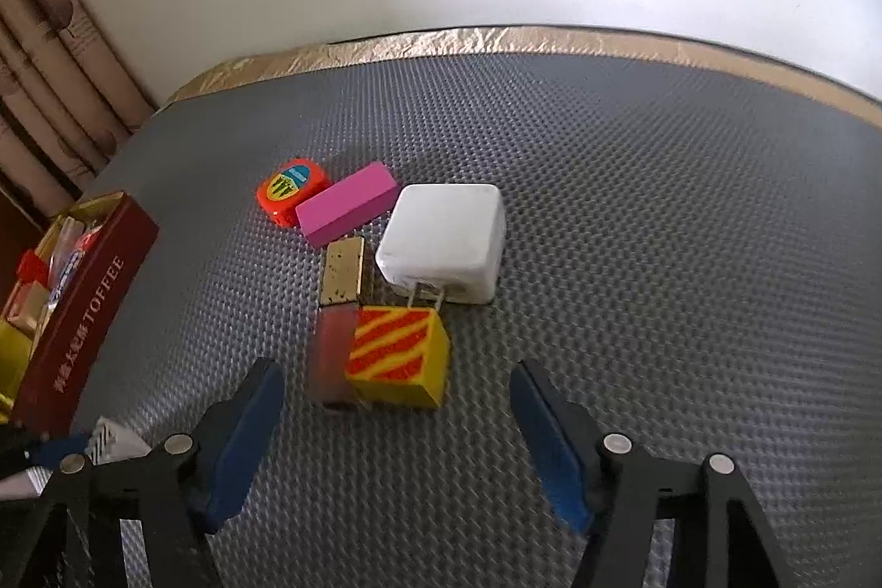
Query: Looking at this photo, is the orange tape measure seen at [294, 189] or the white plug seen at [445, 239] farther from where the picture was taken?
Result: The orange tape measure
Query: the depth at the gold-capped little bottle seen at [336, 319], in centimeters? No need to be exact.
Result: 17 centimeters
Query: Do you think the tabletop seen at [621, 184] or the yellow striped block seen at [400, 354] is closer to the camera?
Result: The yellow striped block
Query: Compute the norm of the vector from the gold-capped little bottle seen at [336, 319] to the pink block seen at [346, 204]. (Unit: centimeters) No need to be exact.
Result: 8 centimeters
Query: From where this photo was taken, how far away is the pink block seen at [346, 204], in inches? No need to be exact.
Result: 9 inches
